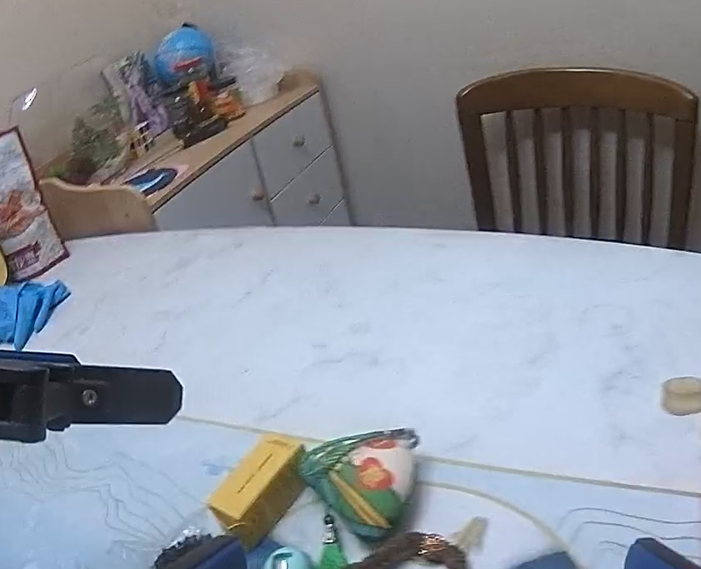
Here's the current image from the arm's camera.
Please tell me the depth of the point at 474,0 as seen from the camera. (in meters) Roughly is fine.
The depth is 1.14 meters.
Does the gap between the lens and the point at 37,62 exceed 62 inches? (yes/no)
no
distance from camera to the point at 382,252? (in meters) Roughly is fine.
Its depth is about 0.66 meters.
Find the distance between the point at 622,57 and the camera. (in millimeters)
1073 millimeters.
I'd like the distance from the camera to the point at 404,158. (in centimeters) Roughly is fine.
That's 139 centimeters.
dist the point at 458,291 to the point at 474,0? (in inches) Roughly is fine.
32 inches
